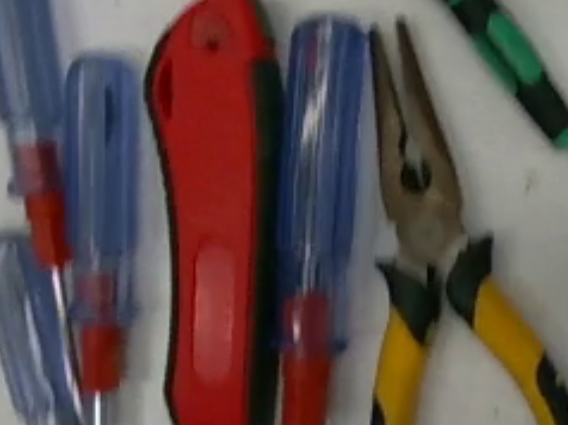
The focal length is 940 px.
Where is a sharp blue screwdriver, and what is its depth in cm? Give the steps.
Location: (101, 103)
Edges: (72, 308), (134, 308)
Span in pixels = 134 - 72 = 62 px
Real span ≈ 1.9 cm
Depth = focal length · real span / span in pixels = 940 · 1.9 / 62 = 28.8 cm
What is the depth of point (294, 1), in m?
0.273
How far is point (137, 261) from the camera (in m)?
0.296
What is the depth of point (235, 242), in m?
0.268
